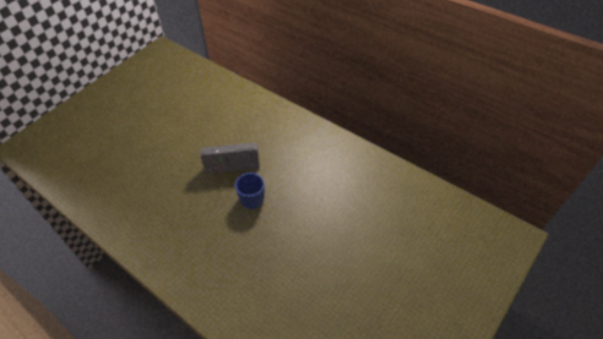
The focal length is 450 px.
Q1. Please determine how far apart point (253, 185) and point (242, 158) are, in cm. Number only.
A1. 7.2

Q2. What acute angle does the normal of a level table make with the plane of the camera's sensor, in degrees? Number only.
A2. 51

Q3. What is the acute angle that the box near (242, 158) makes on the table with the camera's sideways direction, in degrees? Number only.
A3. 7

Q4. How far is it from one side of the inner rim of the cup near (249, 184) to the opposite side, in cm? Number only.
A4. 6.1

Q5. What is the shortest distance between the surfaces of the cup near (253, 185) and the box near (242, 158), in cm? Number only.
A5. 5.8

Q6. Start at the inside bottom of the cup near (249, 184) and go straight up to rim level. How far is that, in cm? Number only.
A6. 5.5

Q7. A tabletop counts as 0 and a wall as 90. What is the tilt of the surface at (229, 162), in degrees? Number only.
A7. 90

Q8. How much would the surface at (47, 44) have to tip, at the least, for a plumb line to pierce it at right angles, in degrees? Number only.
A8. 90

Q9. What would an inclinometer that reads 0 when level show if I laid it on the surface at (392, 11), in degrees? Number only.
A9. 90

